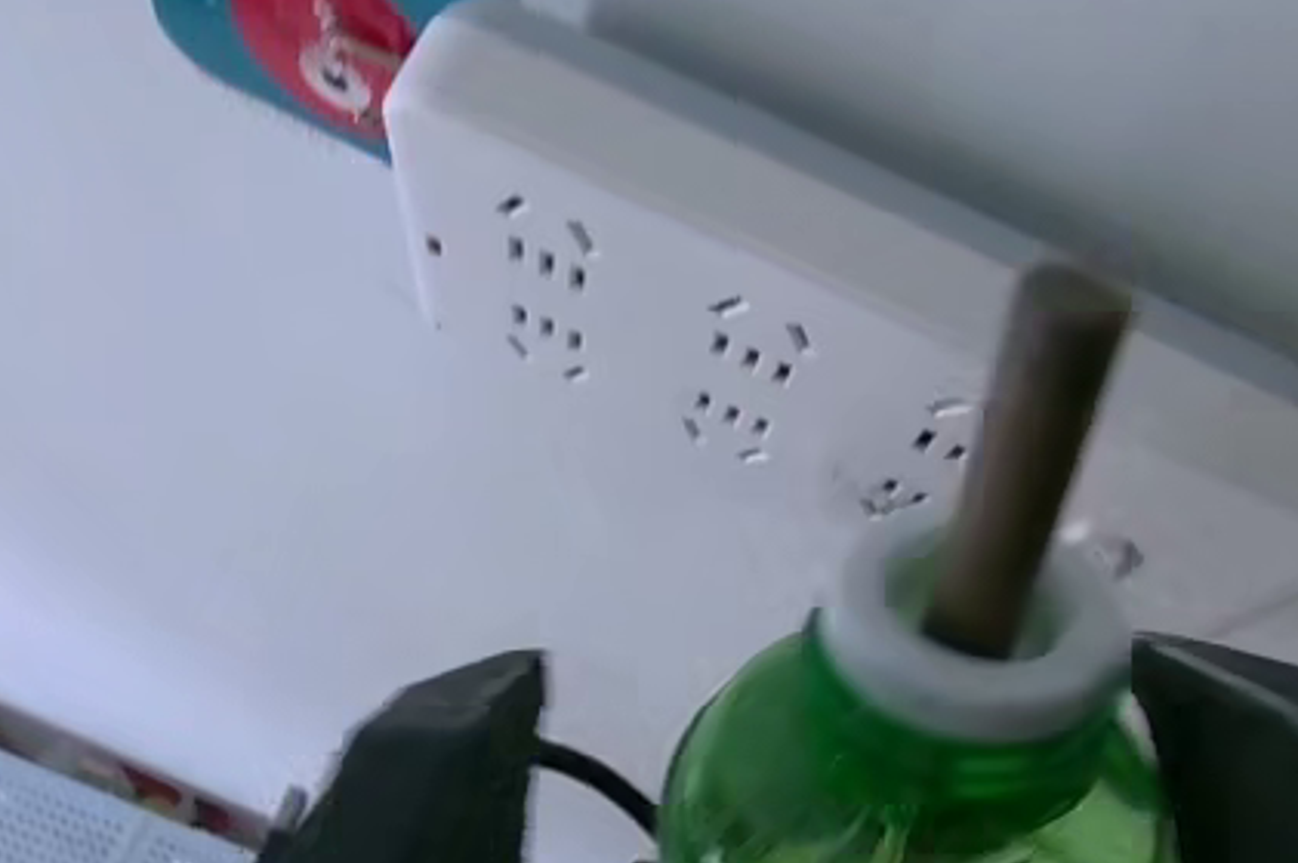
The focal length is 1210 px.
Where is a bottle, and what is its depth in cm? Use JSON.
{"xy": [917, 842], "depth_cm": 8.9}
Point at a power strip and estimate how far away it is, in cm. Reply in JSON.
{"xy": [664, 263], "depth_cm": 22.2}
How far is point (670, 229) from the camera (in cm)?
21.3
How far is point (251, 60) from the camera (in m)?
0.258
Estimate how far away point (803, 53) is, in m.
0.214
